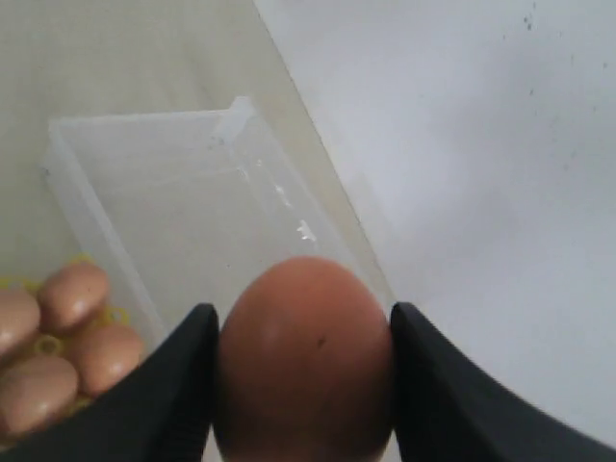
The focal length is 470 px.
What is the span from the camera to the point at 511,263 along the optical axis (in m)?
0.527

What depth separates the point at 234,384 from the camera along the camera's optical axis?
0.100 metres

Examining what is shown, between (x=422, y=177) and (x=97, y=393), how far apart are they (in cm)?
44.4

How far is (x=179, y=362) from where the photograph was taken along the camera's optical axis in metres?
0.089

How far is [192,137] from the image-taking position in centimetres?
55.3

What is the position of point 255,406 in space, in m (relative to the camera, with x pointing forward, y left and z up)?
(0.096, 0.010, -0.039)

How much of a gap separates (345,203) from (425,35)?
0.247m

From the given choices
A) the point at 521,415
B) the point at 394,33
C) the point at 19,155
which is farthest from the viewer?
the point at 394,33

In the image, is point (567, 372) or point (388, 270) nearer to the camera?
point (567, 372)

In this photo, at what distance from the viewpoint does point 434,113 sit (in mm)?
592

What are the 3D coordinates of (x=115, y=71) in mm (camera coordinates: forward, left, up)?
(562, 224, 164)

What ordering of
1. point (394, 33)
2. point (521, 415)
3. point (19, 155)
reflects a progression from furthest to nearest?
1. point (394, 33)
2. point (19, 155)
3. point (521, 415)

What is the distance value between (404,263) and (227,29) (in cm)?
47.3

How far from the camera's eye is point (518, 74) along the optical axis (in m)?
0.516

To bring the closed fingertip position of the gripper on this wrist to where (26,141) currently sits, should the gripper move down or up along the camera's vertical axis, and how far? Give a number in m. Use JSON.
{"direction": "up", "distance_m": 0.096}

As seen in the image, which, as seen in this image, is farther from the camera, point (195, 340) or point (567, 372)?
point (567, 372)

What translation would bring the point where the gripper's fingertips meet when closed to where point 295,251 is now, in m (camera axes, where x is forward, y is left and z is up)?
(0.447, 0.012, -0.016)

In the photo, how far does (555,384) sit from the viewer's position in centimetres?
49.7

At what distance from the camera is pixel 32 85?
0.477m

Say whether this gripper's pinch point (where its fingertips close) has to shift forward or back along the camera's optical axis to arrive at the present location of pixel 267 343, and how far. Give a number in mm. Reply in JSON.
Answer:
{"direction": "back", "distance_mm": 23}

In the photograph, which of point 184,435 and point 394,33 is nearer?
point 184,435

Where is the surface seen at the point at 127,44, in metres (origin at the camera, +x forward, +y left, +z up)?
(0.605, 0.226, 0.211)

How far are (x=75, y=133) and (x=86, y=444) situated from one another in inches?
15.91

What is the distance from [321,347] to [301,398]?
1.0 centimetres

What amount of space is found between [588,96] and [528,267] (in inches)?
7.15

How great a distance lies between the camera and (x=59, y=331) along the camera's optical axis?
308 mm

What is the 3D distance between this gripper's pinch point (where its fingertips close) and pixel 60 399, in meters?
0.226
